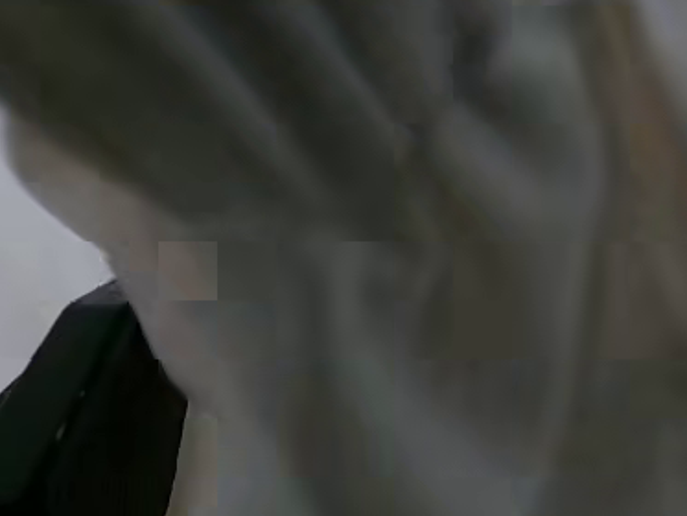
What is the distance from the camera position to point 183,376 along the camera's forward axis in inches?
3.05

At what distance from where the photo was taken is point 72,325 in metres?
0.076

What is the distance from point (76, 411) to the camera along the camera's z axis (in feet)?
0.219

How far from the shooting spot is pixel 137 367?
76mm

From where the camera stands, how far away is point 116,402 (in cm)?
7.2

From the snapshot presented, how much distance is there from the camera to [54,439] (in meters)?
0.065
